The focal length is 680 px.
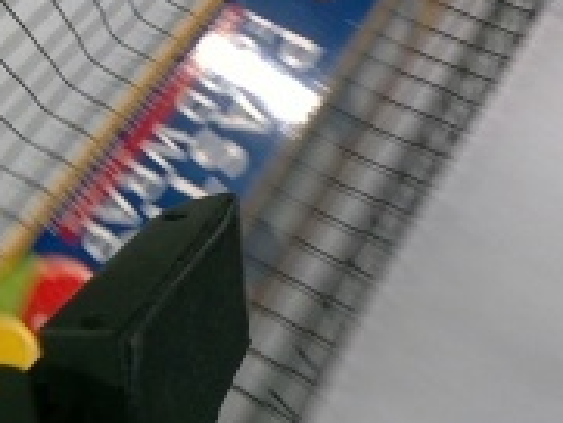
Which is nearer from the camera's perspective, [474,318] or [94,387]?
[94,387]

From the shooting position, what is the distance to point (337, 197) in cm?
24.6

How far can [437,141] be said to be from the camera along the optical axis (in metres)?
0.250

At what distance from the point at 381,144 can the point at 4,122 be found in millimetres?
145

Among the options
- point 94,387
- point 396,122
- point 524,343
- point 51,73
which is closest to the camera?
point 94,387

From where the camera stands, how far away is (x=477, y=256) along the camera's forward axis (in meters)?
0.229

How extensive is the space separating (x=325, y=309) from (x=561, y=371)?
81mm

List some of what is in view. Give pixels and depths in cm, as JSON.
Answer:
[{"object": "box", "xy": [234, 104], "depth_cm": 20.6}]

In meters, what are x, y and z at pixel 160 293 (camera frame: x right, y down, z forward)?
(-0.012, 0.008, 0.074)

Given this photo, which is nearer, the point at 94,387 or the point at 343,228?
the point at 94,387

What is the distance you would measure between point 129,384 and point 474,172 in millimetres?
196

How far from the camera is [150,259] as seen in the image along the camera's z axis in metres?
0.081

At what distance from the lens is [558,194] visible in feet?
0.763

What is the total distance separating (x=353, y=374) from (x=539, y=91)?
5.09 inches

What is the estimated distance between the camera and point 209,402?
0.086 meters

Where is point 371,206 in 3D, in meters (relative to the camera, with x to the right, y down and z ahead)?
(0.033, -0.002, 0.243)

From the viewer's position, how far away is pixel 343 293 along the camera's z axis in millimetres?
233

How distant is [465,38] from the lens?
0.870 ft
